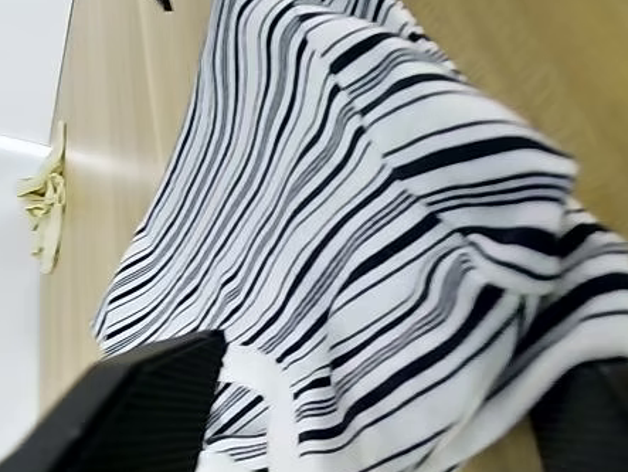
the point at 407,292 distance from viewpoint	10.9 cm
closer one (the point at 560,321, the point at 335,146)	the point at 560,321
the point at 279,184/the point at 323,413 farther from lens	the point at 279,184
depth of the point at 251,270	18.3 cm
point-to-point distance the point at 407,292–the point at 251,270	8.9 cm
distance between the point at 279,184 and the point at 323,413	8.9 cm
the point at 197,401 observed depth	8.4 cm
